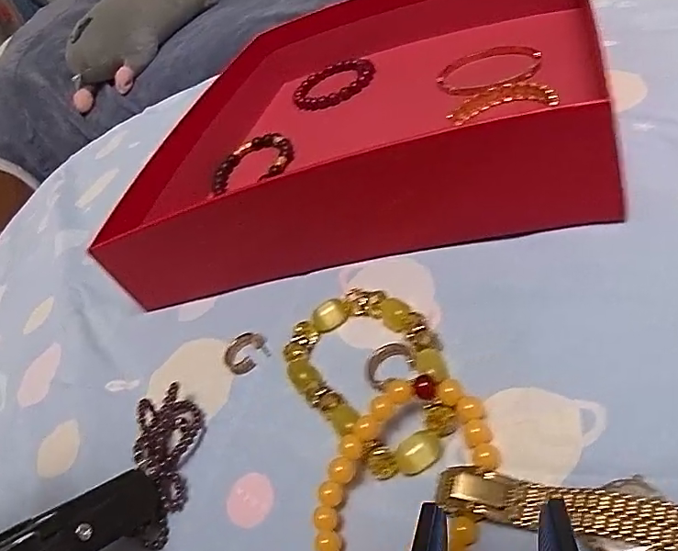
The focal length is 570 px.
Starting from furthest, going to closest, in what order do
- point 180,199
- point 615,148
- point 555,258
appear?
1. point 180,199
2. point 555,258
3. point 615,148

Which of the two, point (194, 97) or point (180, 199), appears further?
point (194, 97)

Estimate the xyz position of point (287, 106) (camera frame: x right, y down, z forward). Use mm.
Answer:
(-42, -123, 406)

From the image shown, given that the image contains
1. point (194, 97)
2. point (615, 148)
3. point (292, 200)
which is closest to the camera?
point (615, 148)

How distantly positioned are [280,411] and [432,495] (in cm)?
7.0

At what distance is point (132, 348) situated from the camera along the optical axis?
0.918 ft

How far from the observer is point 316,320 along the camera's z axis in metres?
0.216

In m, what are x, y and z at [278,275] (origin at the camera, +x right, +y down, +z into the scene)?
(-0.027, -0.001, 0.250)

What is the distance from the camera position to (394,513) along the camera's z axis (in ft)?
0.490

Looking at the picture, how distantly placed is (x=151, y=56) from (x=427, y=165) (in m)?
1.146

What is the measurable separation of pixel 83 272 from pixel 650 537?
38.5cm

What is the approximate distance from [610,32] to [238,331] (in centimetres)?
27.3

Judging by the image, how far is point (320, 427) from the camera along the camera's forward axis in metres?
0.184

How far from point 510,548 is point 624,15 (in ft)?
1.112

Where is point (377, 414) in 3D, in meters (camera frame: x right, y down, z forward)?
(0.011, 0.040, 0.163)

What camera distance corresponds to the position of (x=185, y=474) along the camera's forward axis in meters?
0.200

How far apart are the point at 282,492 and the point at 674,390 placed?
0.406ft

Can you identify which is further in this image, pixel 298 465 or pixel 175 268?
pixel 175 268

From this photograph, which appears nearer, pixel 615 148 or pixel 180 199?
pixel 615 148

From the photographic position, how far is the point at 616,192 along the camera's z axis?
176 millimetres

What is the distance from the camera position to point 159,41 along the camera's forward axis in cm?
117.1

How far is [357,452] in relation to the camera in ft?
0.524

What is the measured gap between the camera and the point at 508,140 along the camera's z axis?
174 mm
